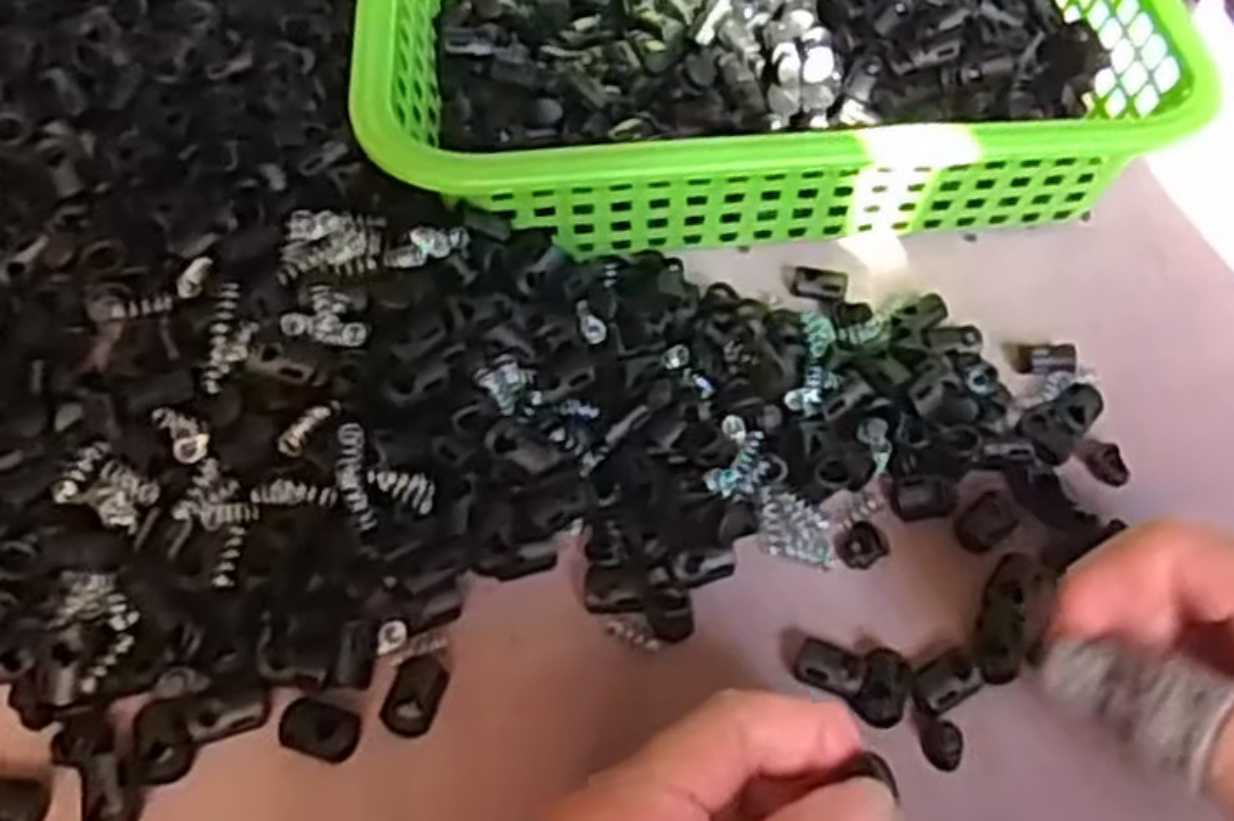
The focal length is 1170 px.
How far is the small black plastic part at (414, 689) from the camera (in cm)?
32.4
